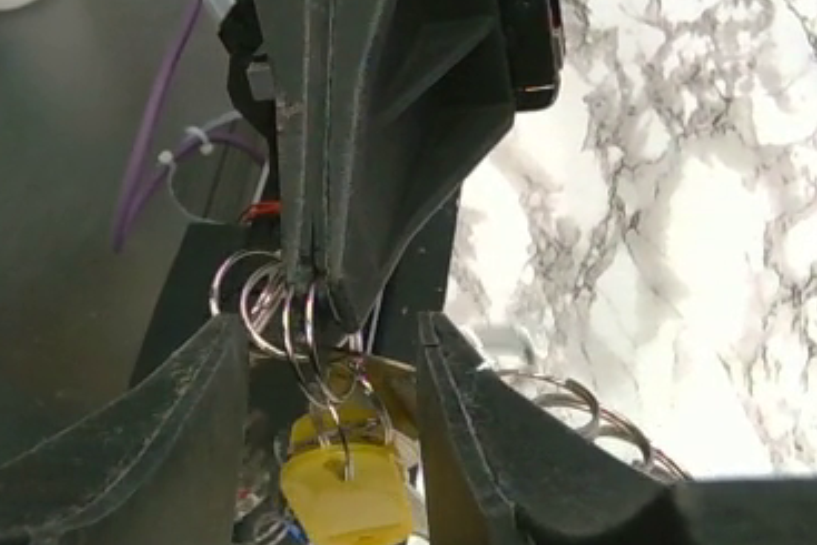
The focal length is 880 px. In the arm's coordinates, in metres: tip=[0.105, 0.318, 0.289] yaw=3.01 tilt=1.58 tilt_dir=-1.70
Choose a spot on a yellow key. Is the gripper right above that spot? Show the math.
Yellow key: at (346, 492)
Spot straight below the gripper: (328, 333)
Error right in the picture: about -0.001 m
Error up in the picture: about -0.017 m
Picture right, in the arm's axes = (cos(yaw), sin(yaw)) = (cos(3.01), sin(3.01)) = (-0.991, 0.131)
Picture up, in the arm's axes = (-sin(yaw), cos(yaw)) = (-0.131, -0.991)
Move = error right * picture right + error up * picture up = -0.001 * (-0.991, 0.131) + (-0.017) * (-0.131, -0.991) = (0.003, 0.017) m
Goal = tip + move = (0.105, 0.318) + (0.003, 0.017) = (0.108, 0.335) m
Length of the move = sqrt(0.003^2 + 0.017^2) = 0.017 m
Lined up (within 0.02 m)? 0.017 < 0.02, so yes
